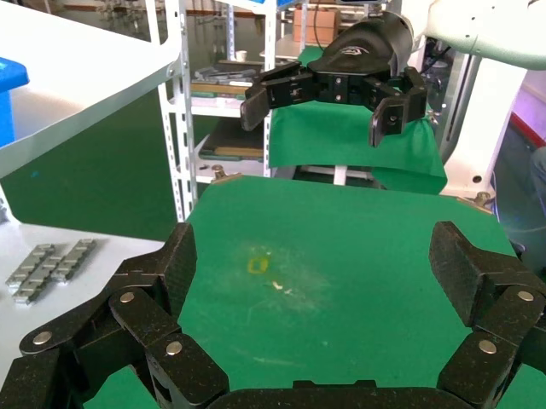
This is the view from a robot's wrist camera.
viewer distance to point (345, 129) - 165 cm.
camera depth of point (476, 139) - 246 cm.
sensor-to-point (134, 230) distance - 227 cm.
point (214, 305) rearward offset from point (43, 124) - 16 cm.
